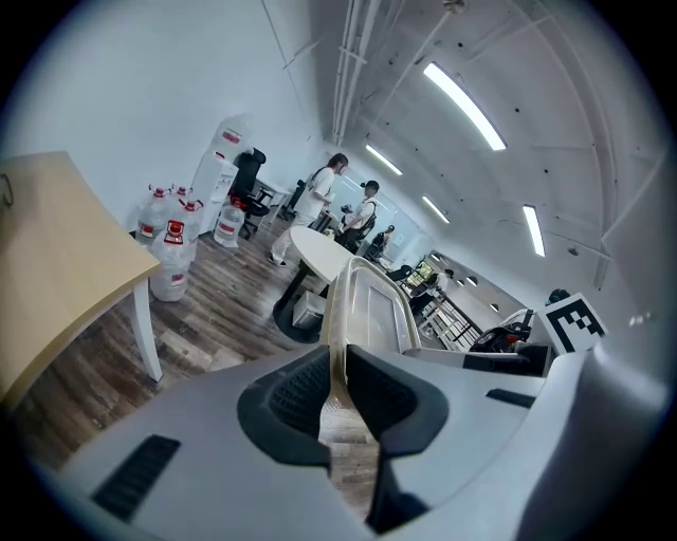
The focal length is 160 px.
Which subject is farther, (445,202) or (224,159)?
(445,202)

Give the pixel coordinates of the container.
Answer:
[377,318]

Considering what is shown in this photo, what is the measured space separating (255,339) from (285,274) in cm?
118.2

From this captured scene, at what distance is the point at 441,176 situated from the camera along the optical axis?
4.465m

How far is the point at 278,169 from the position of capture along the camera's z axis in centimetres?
318.7

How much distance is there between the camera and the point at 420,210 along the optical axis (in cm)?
541.9

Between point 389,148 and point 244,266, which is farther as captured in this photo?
point 389,148

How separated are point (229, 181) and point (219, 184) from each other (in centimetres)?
15.2

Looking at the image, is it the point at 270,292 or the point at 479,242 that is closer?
the point at 270,292

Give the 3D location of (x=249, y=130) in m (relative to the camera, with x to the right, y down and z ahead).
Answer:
(-0.948, -1.472, 1.290)

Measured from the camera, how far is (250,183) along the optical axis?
222.5 centimetres

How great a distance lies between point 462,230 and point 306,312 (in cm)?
653.7

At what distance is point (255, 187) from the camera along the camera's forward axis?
2427 millimetres

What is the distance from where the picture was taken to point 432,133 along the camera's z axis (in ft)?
9.747

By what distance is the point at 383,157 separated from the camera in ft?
13.404

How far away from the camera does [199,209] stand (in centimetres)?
109.5

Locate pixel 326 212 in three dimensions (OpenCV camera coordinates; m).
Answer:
(-0.388, -1.853, 5.290)

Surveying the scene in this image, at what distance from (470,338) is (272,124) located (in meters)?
6.605
